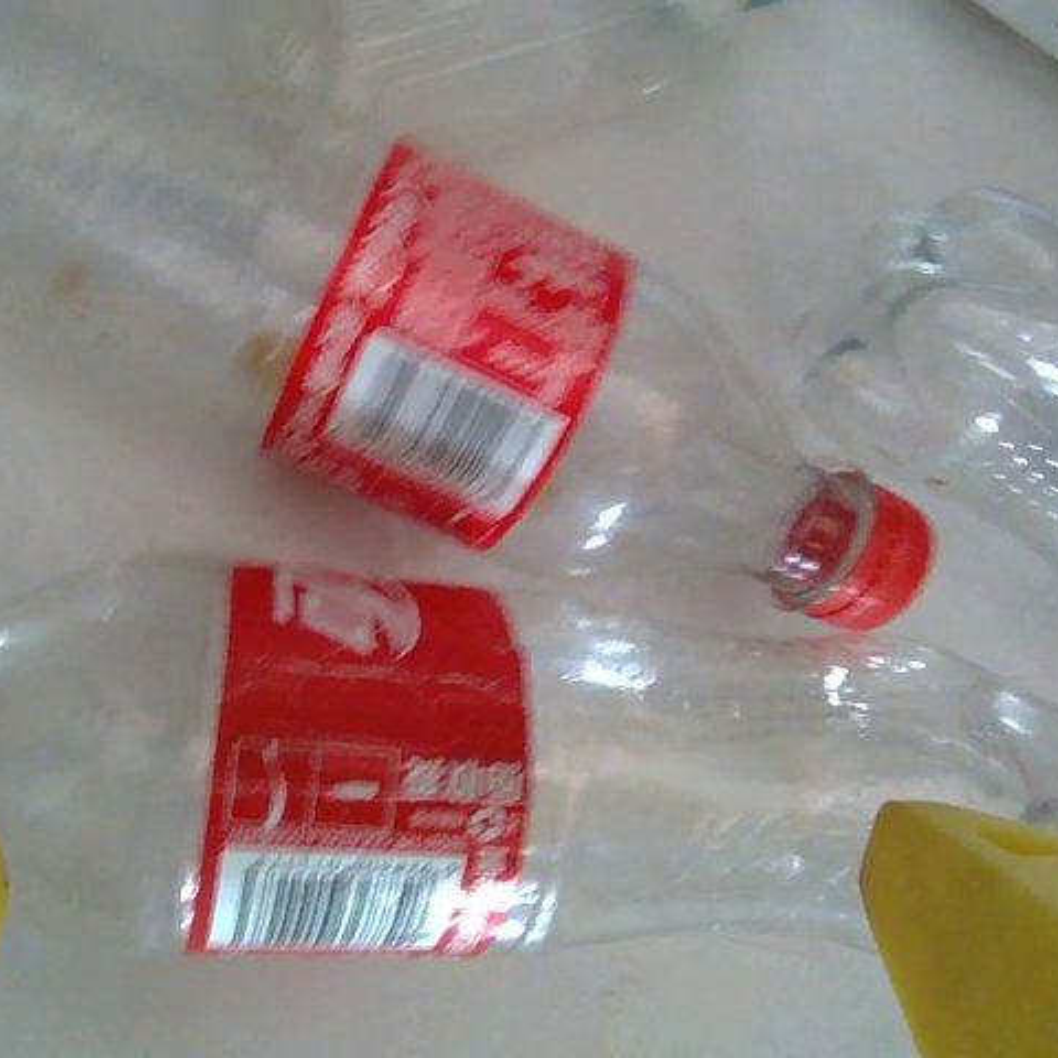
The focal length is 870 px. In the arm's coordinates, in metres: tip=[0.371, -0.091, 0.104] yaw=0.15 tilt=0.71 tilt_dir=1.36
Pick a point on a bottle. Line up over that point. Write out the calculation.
Bottle: at (247, 759)
Going straight down, the gripper lands at: (380, 823)
Error right in the image ≈ -0.018 m
Error up in the image ≈ 0.009 m
Image right, in the arm's axes = (cos(yaw), sin(yaw)) = (cos(0.15), sin(0.15)) = (0.989, 0.149)
Image up, in the arm's axes = (-sin(yaw), cos(yaw)) = (-0.149, 0.989)
Move = error right × image right + error up × image up = -0.018 × (0.989, 0.149) + 0.009 × (-0.149, 0.989) = (-0.019, 0.006) m
Target = tip + move = (0.371, -0.091) + (-0.019, 0.006) = (0.352, -0.085) m
Distance to move = √((-0.019)² + 0.006²) = 0.01992 m
Lined up before moving (within 0.02 m)? 0.01992 < 0.02, so yes
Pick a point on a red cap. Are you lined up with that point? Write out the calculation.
Red cap: at (869, 594)
Going straight down, the gripper lands at: (380, 823)
Error right in the image ≈ 0.103 m
Error up in the image ≈ 0.036 m
Image right, in the arm's axes = (cos(yaw), sin(yaw)) = (cos(0.15), sin(0.15)) = (0.989, 0.149)
Image up, in the arm's axes = (-sin(yaw), cos(yaw)) = (-0.149, 0.989)
Move = error right × image right + error up × image up = 0.103 × (0.989, 0.149) + 0.036 × (-0.149, 0.989) = (0.097, 0.051) m
Target = tip + move = (0.371, -0.091) + (0.097, 0.051) = (0.468, -0.040) m
Distance to move = √(0.097² + 0.051²) = 0.110 m
Lined up (within 0.02 m)? 0.110 ≥ 0.02, so no
